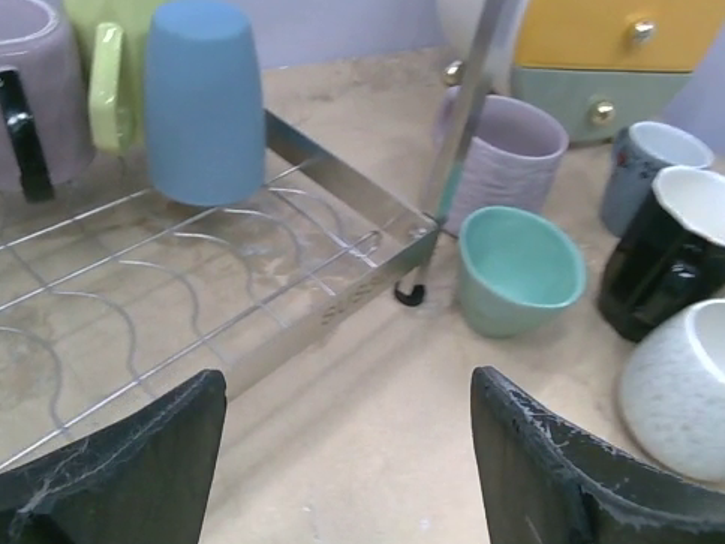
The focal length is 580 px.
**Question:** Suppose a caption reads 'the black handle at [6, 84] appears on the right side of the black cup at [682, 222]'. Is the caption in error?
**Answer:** Yes

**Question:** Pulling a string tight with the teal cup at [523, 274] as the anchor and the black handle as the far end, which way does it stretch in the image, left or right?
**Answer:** Left

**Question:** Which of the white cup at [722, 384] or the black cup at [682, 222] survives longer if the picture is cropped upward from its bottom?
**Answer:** The black cup

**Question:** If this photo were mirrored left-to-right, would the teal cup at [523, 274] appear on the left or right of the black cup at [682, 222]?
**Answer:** Right

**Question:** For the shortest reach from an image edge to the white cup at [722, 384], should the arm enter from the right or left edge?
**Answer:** Right

